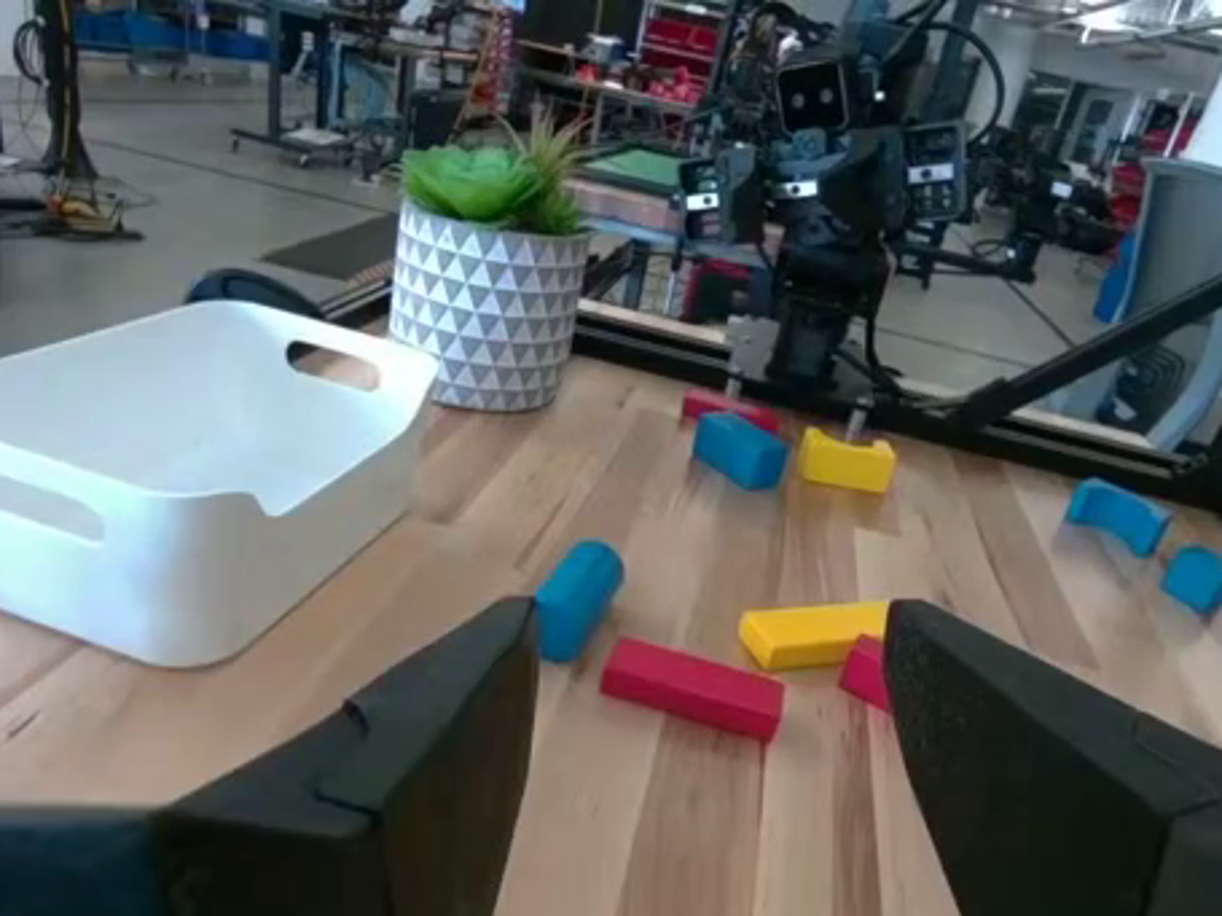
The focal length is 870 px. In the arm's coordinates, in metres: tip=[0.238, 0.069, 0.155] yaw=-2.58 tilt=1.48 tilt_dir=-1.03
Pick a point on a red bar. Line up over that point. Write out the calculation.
Red bar: pixel (656, 675)
Going straight down, the gripper lands: below the image
Gap right in the image: about 0.024 m
Gap up in the image: about 0.208 m
Image right, in the arm's axes = (cos(yaw), sin(yaw)) = (cos(-2.58), sin(-2.58)) = (-0.846, -0.533)
Image up, in the arm's axes = (-sin(yaw), cos(yaw)) = (0.533, -0.846)
Move = gap right * image right + gap up * image up = 0.024 * (-0.846, -0.533) + 0.208 * (0.533, -0.846) = (0.091, -0.189) m
New position = tip + move = (0.238, 0.069) + (0.091, -0.189) = (0.329, -0.120) m
Distance to move = sqrt(0.091^2 + (-0.189)^2) = 0.210 m
Lined up to begin with (within 0.02 m)? 0.210 >= 0.02, so no
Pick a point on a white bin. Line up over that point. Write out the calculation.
White bin: pixel (154, 500)
Going straight down, the gripper lands: below the image
Gap right in the image: about -0.162 m
Gap up in the image: about 0.172 m
Image right, in the arm's axes = (cos(yaw), sin(yaw)) = (cos(-2.58), sin(-2.58)) = (-0.846, -0.533)
Image up, in the arm's axes = (-sin(yaw), cos(yaw)) = (0.533, -0.846)
Move = gap right * image right + gap up * image up = -0.162 * (-0.846, -0.533) + 0.172 * (0.533, -0.846) = (0.229, -0.059) m
New position = tip + move = (0.238, 0.069) + (0.229, -0.059) = (0.467, 0.010) m
Distance to move = sqrt(0.229^2 + (-0.059)^2) = 0.236 m
Lined up to begin with (within 0.02 m)? 0.236 >= 0.02, so no
